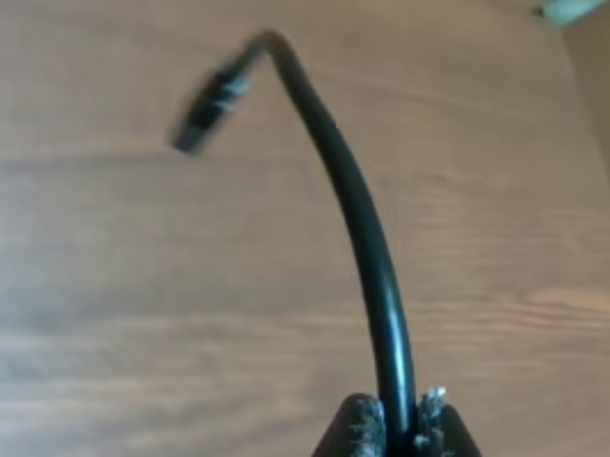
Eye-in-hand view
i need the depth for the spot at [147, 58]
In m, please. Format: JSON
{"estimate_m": 0.544}
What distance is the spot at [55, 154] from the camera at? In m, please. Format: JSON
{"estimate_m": 0.479}
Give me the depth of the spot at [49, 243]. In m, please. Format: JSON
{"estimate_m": 0.458}
